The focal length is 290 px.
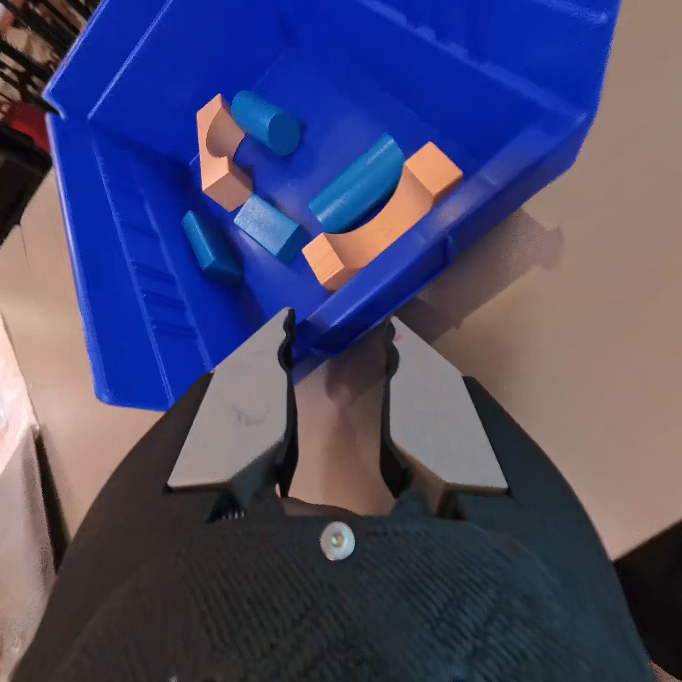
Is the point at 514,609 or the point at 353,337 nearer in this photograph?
the point at 514,609

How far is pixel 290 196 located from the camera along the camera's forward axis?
0.728 feet

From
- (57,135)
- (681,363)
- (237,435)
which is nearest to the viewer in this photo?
(237,435)

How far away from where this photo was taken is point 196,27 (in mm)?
218

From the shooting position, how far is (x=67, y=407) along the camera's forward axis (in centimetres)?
31.4

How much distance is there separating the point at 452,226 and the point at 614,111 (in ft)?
0.398

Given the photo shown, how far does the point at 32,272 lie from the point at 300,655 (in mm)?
616

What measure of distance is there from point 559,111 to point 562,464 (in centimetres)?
14.4

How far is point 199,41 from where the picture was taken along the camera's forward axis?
0.733 ft

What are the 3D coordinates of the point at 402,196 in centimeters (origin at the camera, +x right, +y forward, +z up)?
(3.4, 15.8, 8.0)

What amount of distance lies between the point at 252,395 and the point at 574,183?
186 millimetres

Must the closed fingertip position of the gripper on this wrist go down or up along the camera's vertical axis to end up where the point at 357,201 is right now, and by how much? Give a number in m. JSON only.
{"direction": "up", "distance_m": 0.072}

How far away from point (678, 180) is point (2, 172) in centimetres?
224.1

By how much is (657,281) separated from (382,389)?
0.134 metres

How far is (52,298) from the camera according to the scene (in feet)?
1.251

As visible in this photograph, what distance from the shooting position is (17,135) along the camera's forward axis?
144.5 cm

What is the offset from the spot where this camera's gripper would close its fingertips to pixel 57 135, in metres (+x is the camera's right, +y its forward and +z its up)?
(-0.199, 0.048, 0.130)

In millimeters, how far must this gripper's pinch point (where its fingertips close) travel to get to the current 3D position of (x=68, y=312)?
394

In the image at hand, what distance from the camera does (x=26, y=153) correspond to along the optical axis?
1428 mm

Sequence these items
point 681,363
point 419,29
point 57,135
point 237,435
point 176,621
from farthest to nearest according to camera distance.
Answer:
point 57,135 > point 419,29 > point 681,363 > point 237,435 > point 176,621

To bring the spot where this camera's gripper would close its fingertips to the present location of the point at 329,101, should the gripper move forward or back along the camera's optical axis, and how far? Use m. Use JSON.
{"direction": "forward", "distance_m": 0.066}

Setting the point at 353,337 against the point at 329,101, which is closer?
the point at 353,337

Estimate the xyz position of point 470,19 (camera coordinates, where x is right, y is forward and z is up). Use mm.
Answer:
(52, 116, 131)

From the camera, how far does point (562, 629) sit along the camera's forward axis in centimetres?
4.1

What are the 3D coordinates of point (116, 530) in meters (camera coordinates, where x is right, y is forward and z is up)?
(-0.043, 0.054, -0.036)

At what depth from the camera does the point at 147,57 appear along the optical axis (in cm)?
21.7

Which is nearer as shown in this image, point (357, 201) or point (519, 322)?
point (519, 322)
